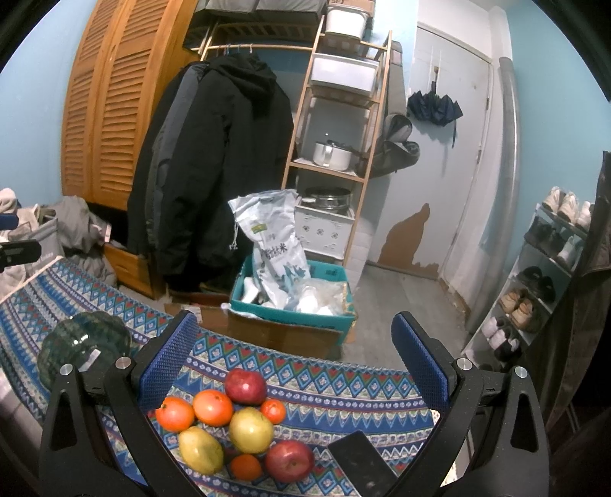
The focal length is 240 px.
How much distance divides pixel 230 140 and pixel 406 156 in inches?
23.81

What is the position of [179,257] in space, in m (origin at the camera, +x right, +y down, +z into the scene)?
(-0.371, 0.033, 0.693)

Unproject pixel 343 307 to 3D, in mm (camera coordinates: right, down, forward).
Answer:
(131, 162, 617)

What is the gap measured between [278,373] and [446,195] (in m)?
1.673

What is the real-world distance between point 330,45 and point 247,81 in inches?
18.05

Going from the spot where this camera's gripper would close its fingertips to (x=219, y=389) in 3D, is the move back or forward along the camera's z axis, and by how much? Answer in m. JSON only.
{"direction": "forward", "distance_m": 0.225}

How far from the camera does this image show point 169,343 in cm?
7.8

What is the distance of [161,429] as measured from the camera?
0.242m

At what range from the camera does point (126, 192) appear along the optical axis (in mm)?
748

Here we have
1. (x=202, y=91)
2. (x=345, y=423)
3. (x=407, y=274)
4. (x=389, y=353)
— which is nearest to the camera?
(x=345, y=423)

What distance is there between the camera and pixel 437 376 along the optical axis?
6.1cm

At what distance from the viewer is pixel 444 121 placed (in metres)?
1.150

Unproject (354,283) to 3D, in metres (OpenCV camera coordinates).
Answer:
(0.335, 0.203, 1.301)

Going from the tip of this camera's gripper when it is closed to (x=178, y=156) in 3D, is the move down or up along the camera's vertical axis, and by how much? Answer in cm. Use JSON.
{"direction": "up", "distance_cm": 29.9}

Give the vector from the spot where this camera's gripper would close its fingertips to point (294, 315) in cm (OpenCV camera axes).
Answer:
(-0.3, 14.5, 48.1)

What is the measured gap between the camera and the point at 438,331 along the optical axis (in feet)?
3.747

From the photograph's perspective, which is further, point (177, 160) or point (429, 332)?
point (429, 332)

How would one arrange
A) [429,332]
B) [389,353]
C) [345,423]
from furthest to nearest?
[429,332]
[389,353]
[345,423]

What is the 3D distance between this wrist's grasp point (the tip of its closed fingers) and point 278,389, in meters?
0.340

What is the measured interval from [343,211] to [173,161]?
64.6cm

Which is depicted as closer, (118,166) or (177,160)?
(177,160)

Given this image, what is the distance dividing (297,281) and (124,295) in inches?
19.75

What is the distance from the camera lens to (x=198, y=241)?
0.756m

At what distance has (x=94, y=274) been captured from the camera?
2.545ft

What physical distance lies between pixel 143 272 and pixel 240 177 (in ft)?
2.067

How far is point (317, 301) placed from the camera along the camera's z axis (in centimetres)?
66.2
